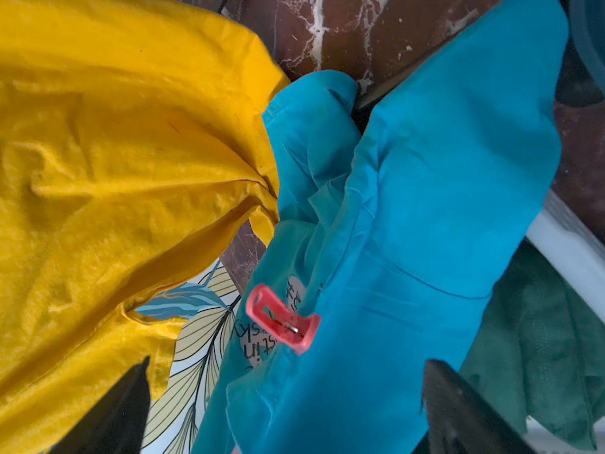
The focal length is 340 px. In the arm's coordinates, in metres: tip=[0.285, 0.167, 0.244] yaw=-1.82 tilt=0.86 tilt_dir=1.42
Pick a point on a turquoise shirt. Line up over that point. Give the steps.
Turquoise shirt: pixel (440, 180)
Going straight down, the gripper lands at: (487, 204)
Offset right in the image ≈ -0.022 m
Offset up in the image ≈ 0.005 m
Image right, in the arm's axes = (cos(yaw), sin(yaw)) = (cos(-1.82), sin(-1.82)) = (-0.247, -0.969)
Image up, in the arm's axes = (-sin(yaw), cos(yaw)) = (0.969, -0.247)
Move = offset right × image right + offset up × image up = -0.022 × (-0.247, -0.969) + 0.005 × (0.969, -0.247) = (0.010, 0.020) m
Target = tip + move = (0.285, 0.167) + (0.010, 0.020) = (0.295, 0.187) m
Distance to move = √(0.010² + 0.020²) = 0.022 m
Lined up to begin with (within 0.02 m)? 0.022 ≥ 0.02, so no
